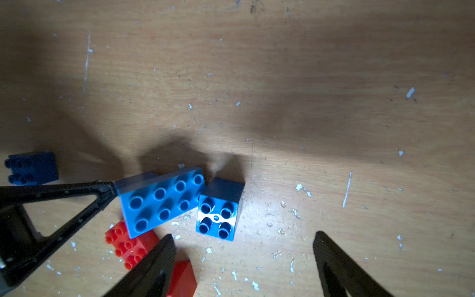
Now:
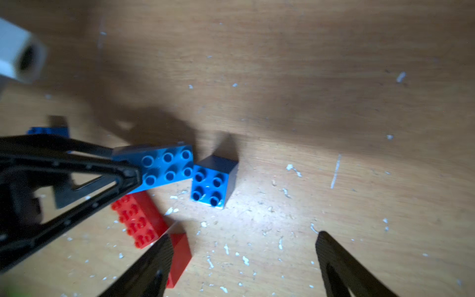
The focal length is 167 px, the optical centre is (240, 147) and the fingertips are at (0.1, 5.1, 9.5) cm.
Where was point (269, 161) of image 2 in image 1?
[277, 181]
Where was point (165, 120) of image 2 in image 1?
[163, 142]
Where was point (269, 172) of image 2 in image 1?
[278, 193]
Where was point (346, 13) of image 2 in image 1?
[352, 28]
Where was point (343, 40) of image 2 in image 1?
[350, 56]
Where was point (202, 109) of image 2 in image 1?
[203, 130]
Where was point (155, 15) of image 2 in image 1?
[149, 30]
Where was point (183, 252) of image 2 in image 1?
[188, 281]
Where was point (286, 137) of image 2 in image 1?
[294, 156]
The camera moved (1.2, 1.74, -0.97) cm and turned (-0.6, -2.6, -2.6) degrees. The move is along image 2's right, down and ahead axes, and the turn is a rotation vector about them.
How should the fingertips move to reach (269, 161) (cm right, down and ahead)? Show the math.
Same point in image 1: (277, 181)
Lens distortion: small
Without the rotation = (277, 181) rotated by (0.6, 2.6, 2.6) degrees = (283, 181)
Shift in y = 181 − 161 = 20 px
Pixels from centre = 181 − 147 = 34 px
Depth = (focal length × move down − pixels from centre × move ahead) / shift = (167 × 1.74 − 34 × (-0.97)) / 20 = (290.58 − (-32.98)) / 20 = 323.56 / 20 = 16.2 cm
Right of the camera = (x − centre x) × depth / focal length = (269 − 240) × 16.2 / 167 = 2.8 cm
Down from the camera = (y − centre y) × depth / focal length = (161 − 147) × 16.2 / 167 = 1.4 cm
From the fingertips = (right, down, depth) − fingertips = (2.8, 1.4, 16.2) − (0.1, 5.1, 9.5) = (2.7, -3.7, 6.7) cm
If I closed now, would that point be between the fingertips? no
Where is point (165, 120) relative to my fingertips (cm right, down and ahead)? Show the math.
Same point in image 1: (163, 142)
Lens distortion: small, but non-square pixels can throw off triangulation
Depth by eye ≈ 18.1 cm
Right of the camera ≈ -8.2 cm
Down from the camera ≈ -2.7 cm
From the fingertips = (right, down, depth) − fingertips = (-8.2, -2.7, 18.1) − (0.1, 5.1, 9.5) = (-8.3, -7.8, 8.6) cm
If I closed now, would that point be between the fingertips? no
